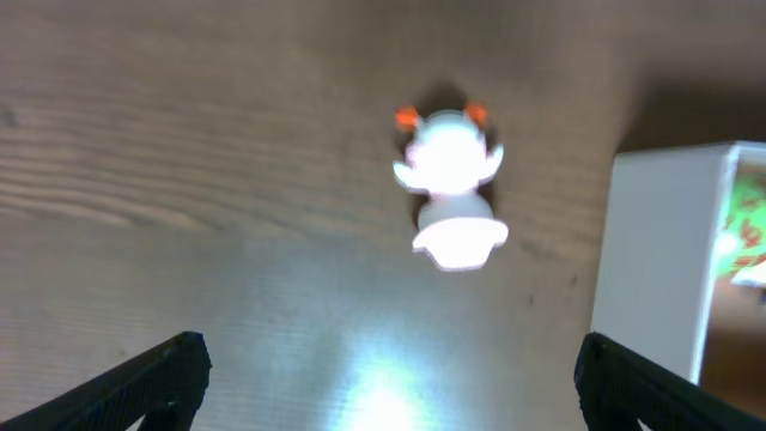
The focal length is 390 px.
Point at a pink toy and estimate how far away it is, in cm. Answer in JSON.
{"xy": [450, 165], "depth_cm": 26.3}
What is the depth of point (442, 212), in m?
0.259
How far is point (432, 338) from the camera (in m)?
0.317
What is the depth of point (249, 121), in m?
0.297
